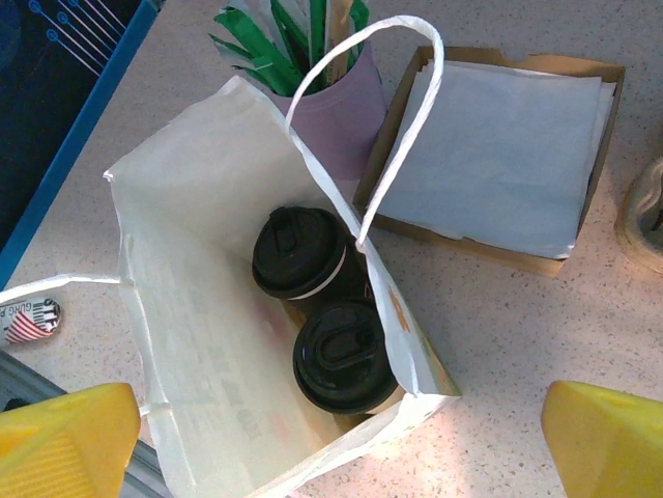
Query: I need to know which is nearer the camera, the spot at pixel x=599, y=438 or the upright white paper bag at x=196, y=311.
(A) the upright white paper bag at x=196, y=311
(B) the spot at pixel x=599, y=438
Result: (B) the spot at pixel x=599, y=438
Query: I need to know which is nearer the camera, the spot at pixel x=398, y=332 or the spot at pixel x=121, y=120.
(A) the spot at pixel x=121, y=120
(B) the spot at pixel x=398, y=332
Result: (B) the spot at pixel x=398, y=332
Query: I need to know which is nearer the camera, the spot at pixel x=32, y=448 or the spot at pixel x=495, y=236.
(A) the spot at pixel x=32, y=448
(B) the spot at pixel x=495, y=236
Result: (A) the spot at pixel x=32, y=448
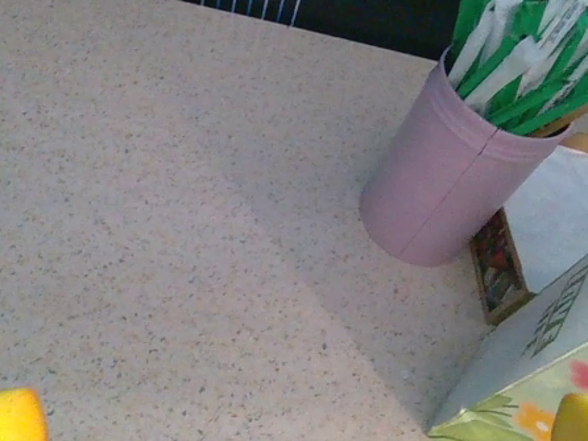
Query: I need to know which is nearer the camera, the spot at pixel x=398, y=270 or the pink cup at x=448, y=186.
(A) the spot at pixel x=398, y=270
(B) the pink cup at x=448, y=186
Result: (B) the pink cup at x=448, y=186
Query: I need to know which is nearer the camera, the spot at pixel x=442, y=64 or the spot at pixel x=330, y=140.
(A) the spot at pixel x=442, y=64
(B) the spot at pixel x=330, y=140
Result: (A) the spot at pixel x=442, y=64
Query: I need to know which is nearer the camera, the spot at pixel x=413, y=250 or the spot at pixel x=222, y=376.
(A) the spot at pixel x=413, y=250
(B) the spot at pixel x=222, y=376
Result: (B) the spot at pixel x=222, y=376
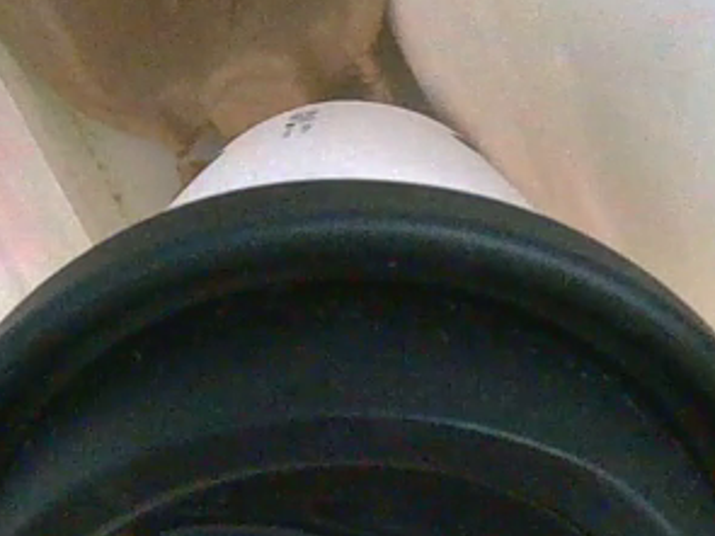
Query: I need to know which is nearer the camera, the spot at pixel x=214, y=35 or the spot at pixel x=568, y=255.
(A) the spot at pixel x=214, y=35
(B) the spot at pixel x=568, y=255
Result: (B) the spot at pixel x=568, y=255
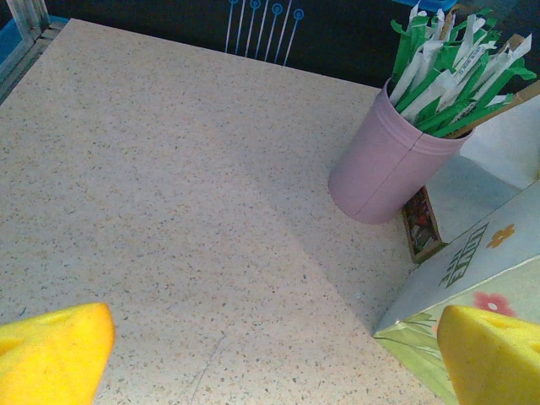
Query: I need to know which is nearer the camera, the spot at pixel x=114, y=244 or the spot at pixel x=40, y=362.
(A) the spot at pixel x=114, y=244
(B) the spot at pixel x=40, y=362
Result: (B) the spot at pixel x=40, y=362
